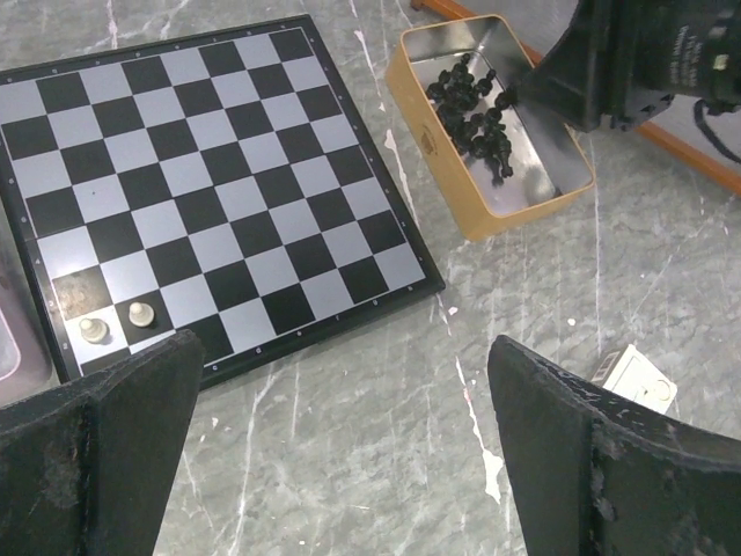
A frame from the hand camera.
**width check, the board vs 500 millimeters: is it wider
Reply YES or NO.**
NO.

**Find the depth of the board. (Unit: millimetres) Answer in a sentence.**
It's 383 millimeters away.

